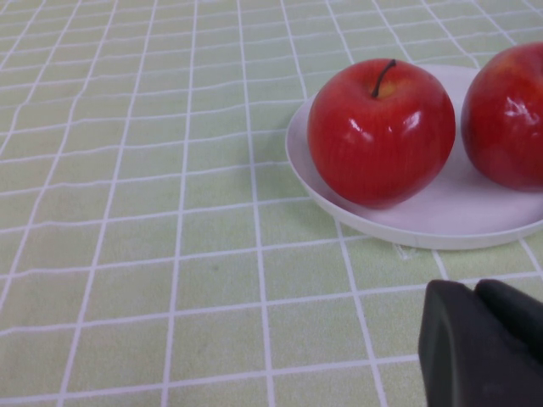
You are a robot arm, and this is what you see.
Q: The apple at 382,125 stays where it is. Does the white plate at 462,211 need to move up or down in the image to get there?
A: up
Q: To get the white plate at 462,211 to the horizontal middle of the wrist-camera image, which way does it need to be moved sideways?
A: left
Q: Is the apple narrow enough for gripper fingers that max out at 5 cm? (Y/N)
A: N
